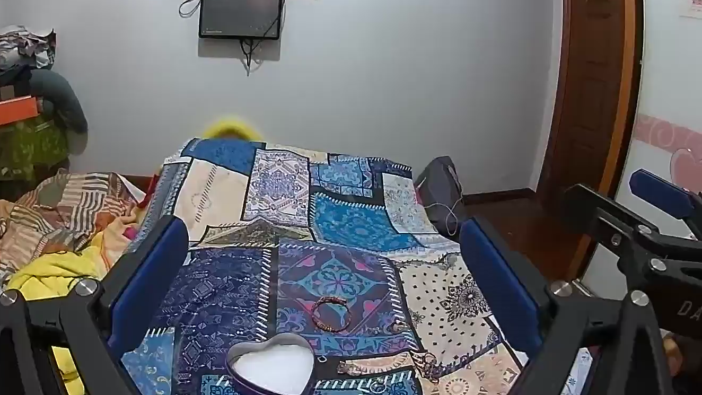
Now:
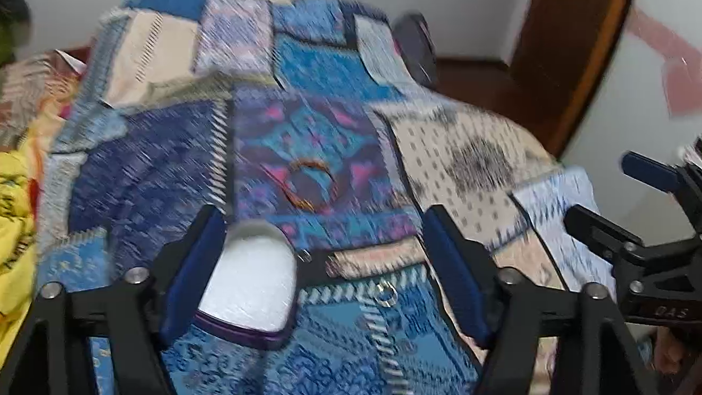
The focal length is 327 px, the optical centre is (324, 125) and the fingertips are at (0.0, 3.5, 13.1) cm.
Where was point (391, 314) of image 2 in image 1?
out of view
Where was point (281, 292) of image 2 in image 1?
[302, 376]
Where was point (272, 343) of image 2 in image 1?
out of view
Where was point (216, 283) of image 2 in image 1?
[256, 366]
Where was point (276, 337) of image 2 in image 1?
out of view
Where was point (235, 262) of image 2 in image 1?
[271, 356]
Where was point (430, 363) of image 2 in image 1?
out of view
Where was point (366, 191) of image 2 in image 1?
[374, 320]
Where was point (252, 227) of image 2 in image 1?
[286, 337]
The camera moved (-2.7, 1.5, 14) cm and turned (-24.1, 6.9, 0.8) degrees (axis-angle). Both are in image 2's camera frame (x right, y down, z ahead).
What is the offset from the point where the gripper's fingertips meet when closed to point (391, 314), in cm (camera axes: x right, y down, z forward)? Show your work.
Match in image 1: out of view, so can't triangulate
Estimated depth ≈ 22.8 cm
Right of the camera ≈ 5.4 cm
Down from the camera ≈ 15.2 cm
From the fingertips = (right, down, depth) - fingertips = (5.4, 15.2, 22.8) - (0.0, 3.5, 13.1) = (5.4, 11.7, 9.7) cm
If I closed now, would that point be between the fingertips? no
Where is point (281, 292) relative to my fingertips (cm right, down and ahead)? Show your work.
Match in image 1: (302, 376)
Lens distortion: too large to triangulate
Estimated depth ≈ 20.3 cm
Right of the camera ≈ -2.9 cm
Down from the camera ≈ 11.5 cm
From the fingertips = (right, down, depth) - fingertips = (-2.9, 11.5, 20.3) - (0.0, 3.5, 13.1) = (-2.9, 8.0, 7.2) cm
If I closed now, would that point be between the fingertips? no
